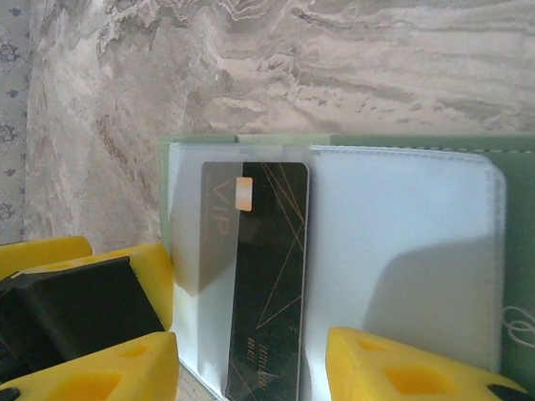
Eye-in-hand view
to point at the card holder seen at (x=405, y=230) how must the gripper move in left right and up down
(Unit: centimeters) Roughly is fine. Positive means left and down.
-3, -3
Check the distance from my fingertips to the black credit card seen at (x=272, y=191). (Unit: centimeters) Roughly is fine.
5
